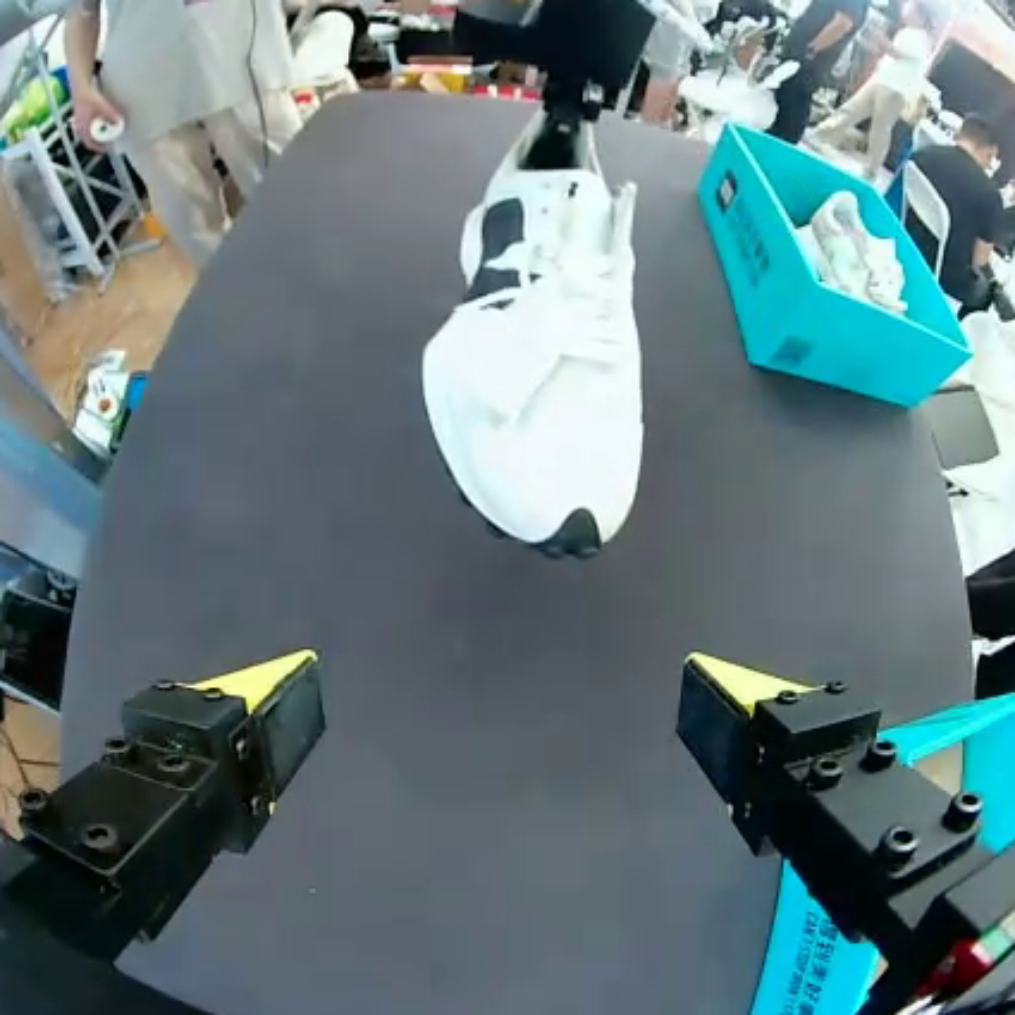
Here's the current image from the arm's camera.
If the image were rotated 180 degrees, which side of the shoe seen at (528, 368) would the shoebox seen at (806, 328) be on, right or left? left
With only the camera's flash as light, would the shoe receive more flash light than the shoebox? yes
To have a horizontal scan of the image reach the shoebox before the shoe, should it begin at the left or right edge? right
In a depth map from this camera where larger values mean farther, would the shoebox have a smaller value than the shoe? no
